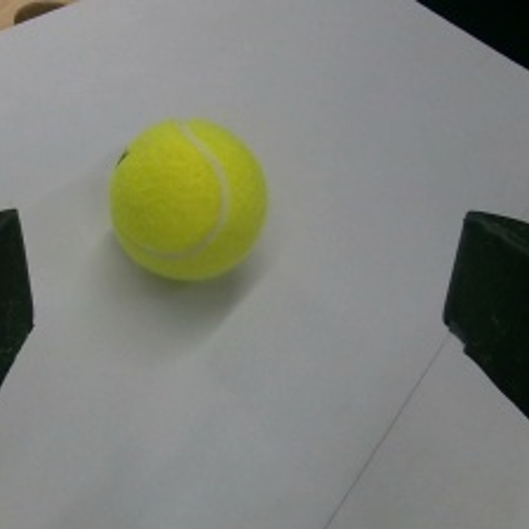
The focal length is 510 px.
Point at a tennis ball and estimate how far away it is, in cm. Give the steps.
Position in the image: (186, 182)
Edges: (189, 121), (189, 278)
Size in the image = 278 - 121 = 157 px
Actual size ≈ 6.1 cm
Depth = focal length * actual size / size in the image = 510 * 6.1 / 157 = 19.8 cm
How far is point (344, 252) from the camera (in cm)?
26.3
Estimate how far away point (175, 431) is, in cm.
19.7
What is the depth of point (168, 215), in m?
0.19
